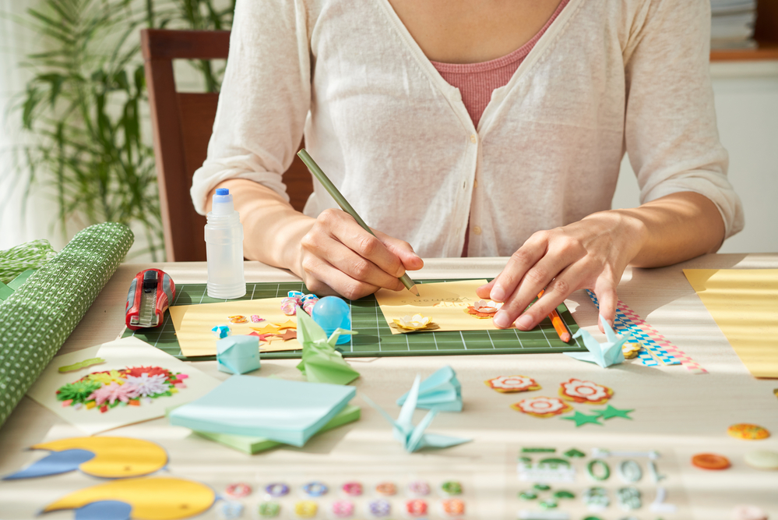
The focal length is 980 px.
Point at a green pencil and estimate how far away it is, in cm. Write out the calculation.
Pixel: (346, 206)
Edges: (300, 150), (417, 295)
Span in pixels = sqrt((417 - 300)^2 + (295 - 150)^2) = 186 px
True span: about 18.7 cm
Distance from the camera = focal length * true span / span in pixels = 980 * 18.7 / 186 = 98.5 cm
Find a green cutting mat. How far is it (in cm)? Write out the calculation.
Pixel: (378, 330)
Edges: (125, 330), (583, 348)
Span in pixels = sqrt((583 - 125)^2 + (348 - 330)^2) = 458 px
True span: about 41.4 cm
Distance from the camera = focal length * true span / span in pixels = 980 * 41.4 / 458 = 88.6 cm
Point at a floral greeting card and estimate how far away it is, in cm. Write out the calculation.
Pixel: (117, 384)
Edges: (27, 392), (217, 380)
Span in pixels = sqrt((217 - 27)^2 + (392 - 380)^2) = 190 px
True span: about 15.5 cm
Distance from the camera = focal length * true span / span in pixels = 980 * 15.5 / 190 = 79.9 cm
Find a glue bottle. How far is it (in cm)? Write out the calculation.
Pixel: (224, 249)
Edges: (222, 188), (227, 298)
Span in pixels = sqrt((227 - 222)^2 + (298 - 188)^2) = 110 px
True span: about 11.1 cm
Distance from the camera = focal length * true span / span in pixels = 980 * 11.1 / 110 = 98.9 cm
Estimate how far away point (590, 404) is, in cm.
77.2
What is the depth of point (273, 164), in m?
1.273
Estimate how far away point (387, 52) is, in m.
1.214
